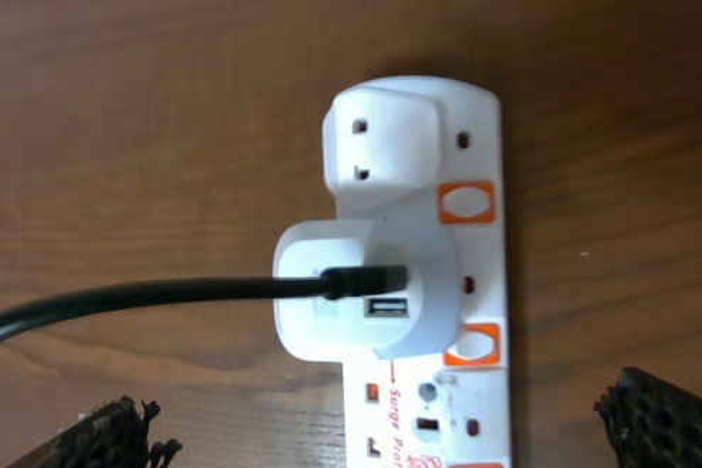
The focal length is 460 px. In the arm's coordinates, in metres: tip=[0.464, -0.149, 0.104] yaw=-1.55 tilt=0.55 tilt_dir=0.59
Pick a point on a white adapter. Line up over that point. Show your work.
White adapter: pixel (415, 340)
Spot straight below the gripper: (420, 364)
Gap right in the picture ≈ -0.001 m
Gap up in the picture ≈ 0.009 m
Picture right, in the arm's axes = (cos(yaw), sin(yaw)) = (cos(-1.55), sin(-1.55)) = (0.021, -1.000)
Picture up, in the arm's axes = (-sin(yaw), cos(yaw)) = (1.000, 0.021)
Move = gap right × picture right + gap up × picture up = -0.001 × (0.021, -1.000) + 0.009 × (1.000, 0.021) = (0.009, 0.001) m
Goal = tip + move = (0.464, -0.149) + (0.009, 0.001) = (0.473, -0.148) m
Distance to move = √(0.009² + 0.001²) = 0.009 m
Lined up before moving (within 0.02 m)? 0.009 < 0.02, so yes
